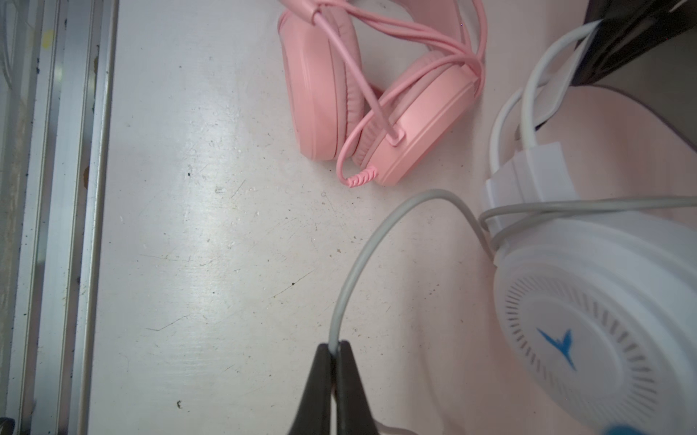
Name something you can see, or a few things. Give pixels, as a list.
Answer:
- thin grey cable (359, 259)

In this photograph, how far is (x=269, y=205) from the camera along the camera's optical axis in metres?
0.240

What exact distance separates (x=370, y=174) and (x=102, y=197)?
0.804ft

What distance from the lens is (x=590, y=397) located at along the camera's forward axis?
0.105 metres

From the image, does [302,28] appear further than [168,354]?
No

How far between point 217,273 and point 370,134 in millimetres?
182

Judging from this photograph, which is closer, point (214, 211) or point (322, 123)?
point (322, 123)

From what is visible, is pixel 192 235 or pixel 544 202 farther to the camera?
pixel 192 235

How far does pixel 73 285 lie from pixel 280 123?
234mm

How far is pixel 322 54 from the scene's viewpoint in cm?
14.8

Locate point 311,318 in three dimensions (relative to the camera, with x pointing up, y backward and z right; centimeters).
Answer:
(-9.4, -23.9, -2.3)

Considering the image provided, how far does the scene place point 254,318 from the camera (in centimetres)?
23.4

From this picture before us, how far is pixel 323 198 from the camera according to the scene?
0.246m

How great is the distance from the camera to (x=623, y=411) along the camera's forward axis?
95mm

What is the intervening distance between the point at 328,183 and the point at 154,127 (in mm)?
173

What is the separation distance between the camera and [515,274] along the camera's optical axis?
0.413ft

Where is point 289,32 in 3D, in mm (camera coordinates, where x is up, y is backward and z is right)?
(109, -154, -28)

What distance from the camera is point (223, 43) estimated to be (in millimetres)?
243
